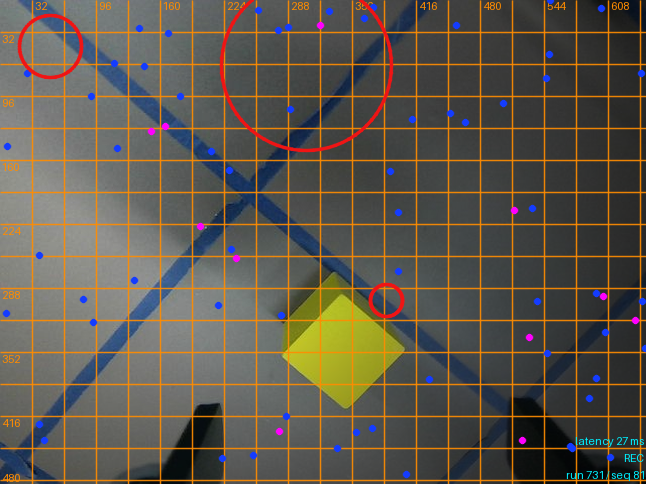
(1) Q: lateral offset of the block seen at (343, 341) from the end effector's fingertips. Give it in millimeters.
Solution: About 4 millimeters to the left, I think.
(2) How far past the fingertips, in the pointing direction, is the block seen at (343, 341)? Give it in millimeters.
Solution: Something like 91 millimeters.
